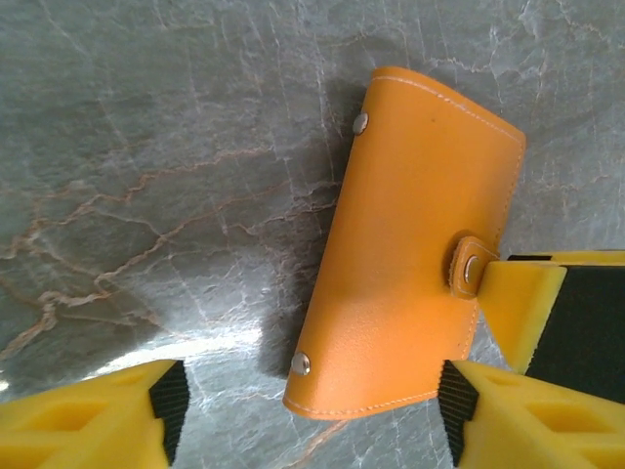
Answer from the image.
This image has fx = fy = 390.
**What's the distance from my viewpoint to the card holder seen at (410, 243), in mm?**
About 118 millimeters

**Distance from camera: which is greater, the spot at (605, 402) or the spot at (444, 142)?**
The spot at (444, 142)

**i need the depth for the spot at (196, 141)
Use mm.**
About 100 millimeters

**How far is the spot at (41, 364) from the card holder seen at (410, 243), in mm?**
About 105 millimeters

**Could you estimate how far the spot at (164, 102) is from the camera, in mm?**
About 94 millimeters

**Measure how far the spot at (456, 110) and the spot at (605, 402) are from each other. Use mm.**
About 83 millimeters

**What's the spatial distance between the spot at (444, 142) and the spot at (164, 102), in mm?**
About 80 millimeters

**What depth would a depth sensor at the camera report for the spot at (533, 362), in mm?**
About 110 millimeters

